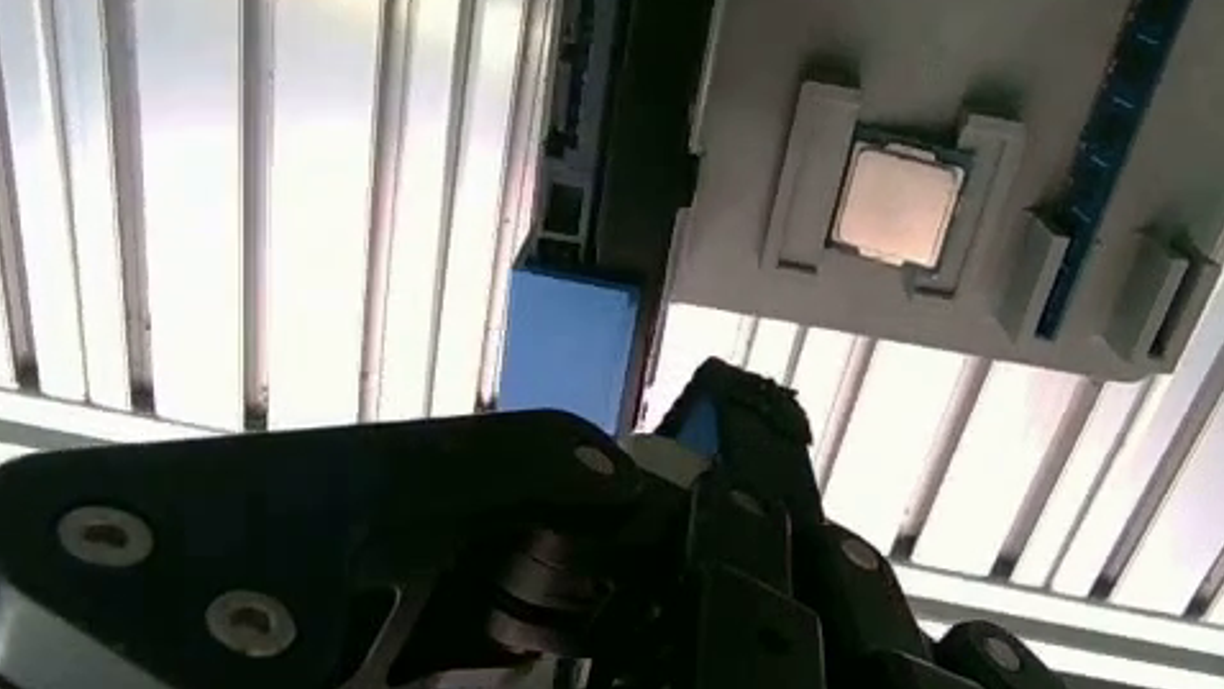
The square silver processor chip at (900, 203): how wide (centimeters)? I'd estimate 3.3cm.
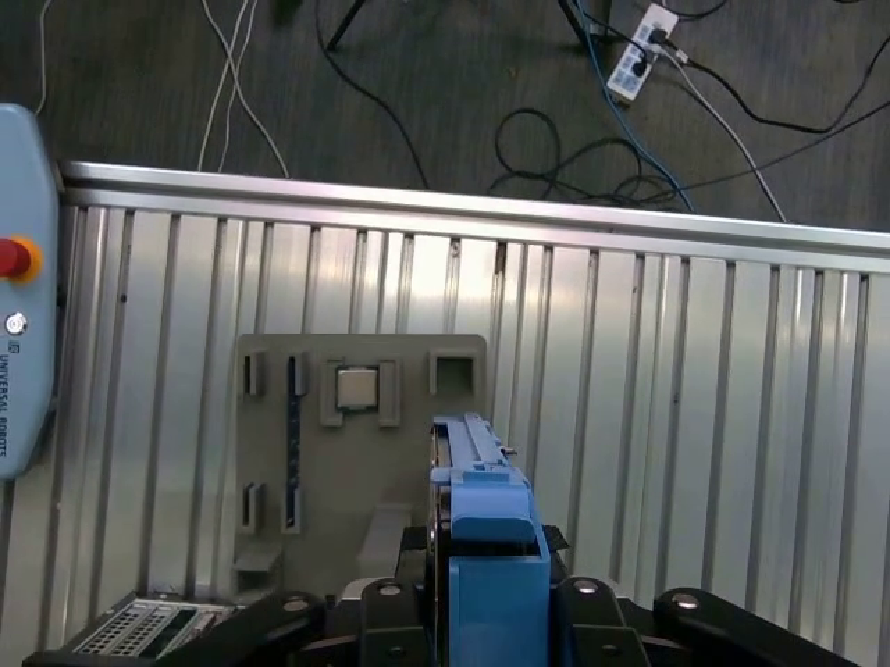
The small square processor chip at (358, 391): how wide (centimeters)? I'd estimate 3.3cm.
